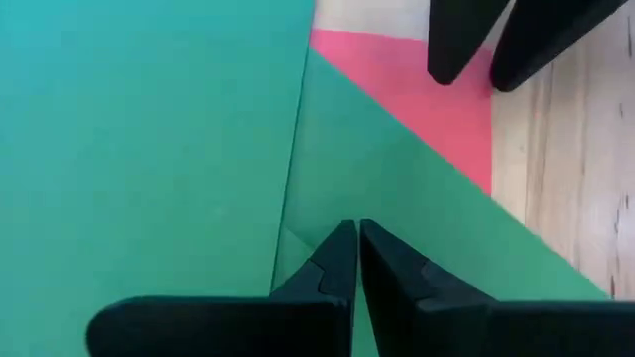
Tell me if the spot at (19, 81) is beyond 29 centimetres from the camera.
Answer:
No
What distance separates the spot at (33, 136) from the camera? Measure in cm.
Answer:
11.4 centimetres
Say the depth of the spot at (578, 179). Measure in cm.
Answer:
12.5 centimetres
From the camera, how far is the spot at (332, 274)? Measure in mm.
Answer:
67 millimetres
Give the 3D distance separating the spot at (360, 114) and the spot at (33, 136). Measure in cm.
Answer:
11.7 centimetres
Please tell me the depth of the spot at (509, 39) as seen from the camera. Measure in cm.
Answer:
12.2 centimetres
